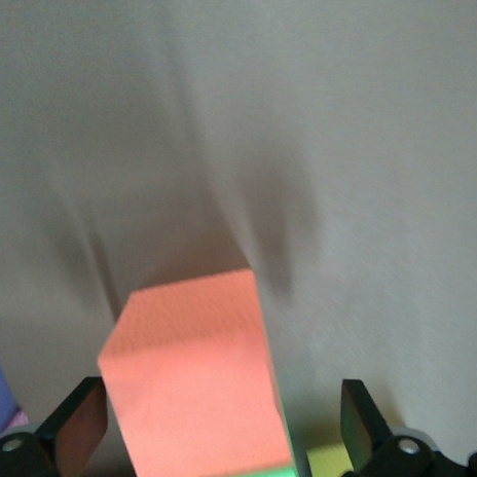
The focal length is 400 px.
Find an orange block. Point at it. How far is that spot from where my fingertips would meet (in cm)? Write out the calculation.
Where the fingertips would meet: pixel (223, 401), depth ~ 16.4 cm
Orange block: pixel (194, 386), depth ~ 13.5 cm
Ahead = object depth - fingertip depth = 13.5 - 16.4 = -2.9 cm
Right of the fingertips ~ -0.8 cm
Down from the fingertips ~ -1.6 cm
Total distance = sqrt(ahead**2 + right**2 + down**2) = sqrt((-2.9)**2 + (-0.8)**2 + (-1.6)**2) = 3.4 cm
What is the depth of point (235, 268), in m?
0.189
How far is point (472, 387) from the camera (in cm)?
21.6
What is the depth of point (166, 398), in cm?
13.6
